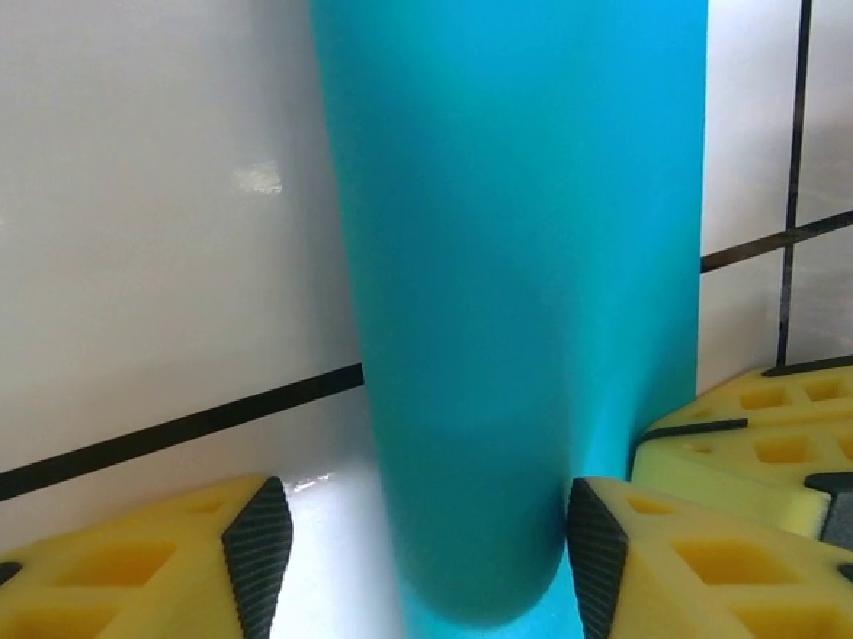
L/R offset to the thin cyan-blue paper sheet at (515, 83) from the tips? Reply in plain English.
To be in line with the thin cyan-blue paper sheet at (515, 83), the fingertips should slide 1.1 centimeters to the right.
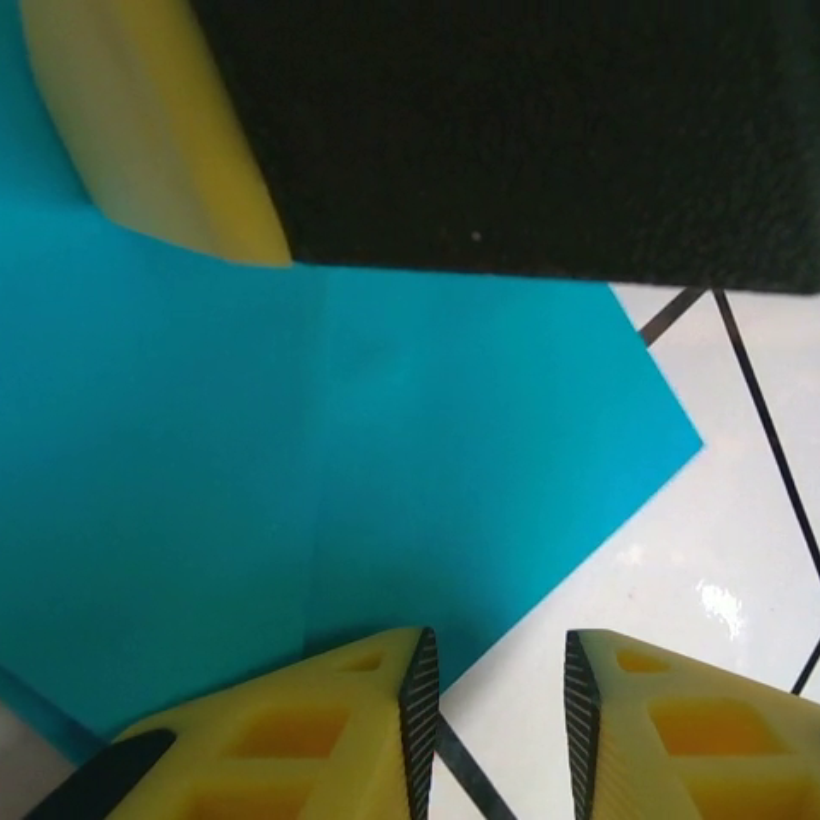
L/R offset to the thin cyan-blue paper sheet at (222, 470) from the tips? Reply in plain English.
To be in line with the thin cyan-blue paper sheet at (222, 470), the fingertips should slide 3.4 centimeters to the left.
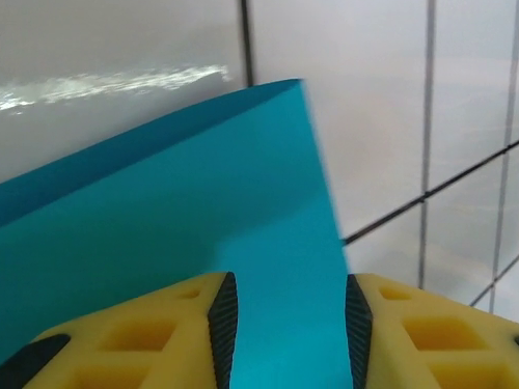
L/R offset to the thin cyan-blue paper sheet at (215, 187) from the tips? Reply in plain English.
To be in line with the thin cyan-blue paper sheet at (215, 187), the fingertips should slide 1.9 centimeters to the left.
